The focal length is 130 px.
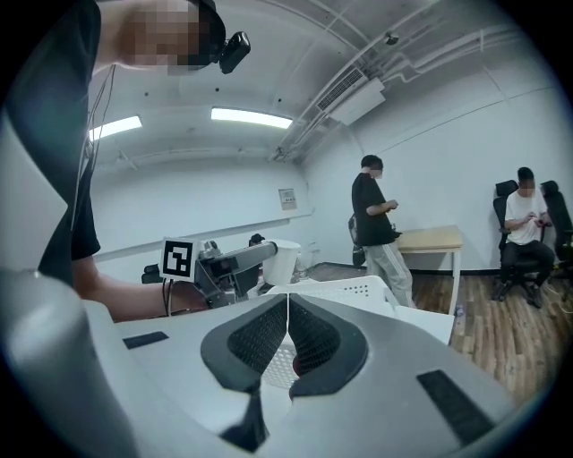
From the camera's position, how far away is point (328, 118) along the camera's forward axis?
246.4cm

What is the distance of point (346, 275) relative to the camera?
2636 mm

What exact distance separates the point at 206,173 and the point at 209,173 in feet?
0.205

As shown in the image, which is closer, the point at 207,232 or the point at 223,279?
the point at 223,279

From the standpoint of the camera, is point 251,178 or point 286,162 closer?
point 251,178

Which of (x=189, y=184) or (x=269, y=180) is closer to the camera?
(x=189, y=184)

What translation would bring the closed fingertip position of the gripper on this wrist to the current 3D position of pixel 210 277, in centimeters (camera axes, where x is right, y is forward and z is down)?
(-11.2, 8.2, 2.4)

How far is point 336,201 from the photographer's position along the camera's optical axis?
2.993 metres

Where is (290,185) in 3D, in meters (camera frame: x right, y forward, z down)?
(0.085, 3.525, -1.154)

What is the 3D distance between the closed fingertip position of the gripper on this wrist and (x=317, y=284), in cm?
36.8

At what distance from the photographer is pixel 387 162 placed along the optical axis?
6.136ft

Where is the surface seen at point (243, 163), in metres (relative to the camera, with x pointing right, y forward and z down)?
(-1.063, 2.989, -1.575)

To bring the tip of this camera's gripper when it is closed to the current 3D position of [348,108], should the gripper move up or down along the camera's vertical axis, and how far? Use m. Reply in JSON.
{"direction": "up", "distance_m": 2.006}

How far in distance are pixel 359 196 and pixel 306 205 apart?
2610mm

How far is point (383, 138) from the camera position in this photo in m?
1.791

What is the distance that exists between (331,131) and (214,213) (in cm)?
306.7

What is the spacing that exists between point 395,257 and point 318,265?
2.777 metres

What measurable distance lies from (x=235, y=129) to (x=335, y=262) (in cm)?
380.1

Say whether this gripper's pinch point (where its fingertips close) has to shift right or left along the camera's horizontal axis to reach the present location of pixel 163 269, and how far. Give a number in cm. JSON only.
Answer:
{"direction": "left", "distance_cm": 17.7}

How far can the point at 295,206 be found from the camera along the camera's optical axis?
3.522 m

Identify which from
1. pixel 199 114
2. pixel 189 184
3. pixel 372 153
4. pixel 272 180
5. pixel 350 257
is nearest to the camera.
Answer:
pixel 199 114

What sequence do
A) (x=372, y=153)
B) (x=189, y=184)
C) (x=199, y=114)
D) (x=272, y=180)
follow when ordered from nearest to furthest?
(x=199, y=114), (x=372, y=153), (x=189, y=184), (x=272, y=180)

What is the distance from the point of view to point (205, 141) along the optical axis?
2216 millimetres

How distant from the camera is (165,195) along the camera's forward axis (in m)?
2.154

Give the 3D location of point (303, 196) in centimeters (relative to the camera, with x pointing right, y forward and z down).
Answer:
(46.0, 368.8, -90.0)

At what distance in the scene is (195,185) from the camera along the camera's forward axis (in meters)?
2.460

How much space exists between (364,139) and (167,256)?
3069mm
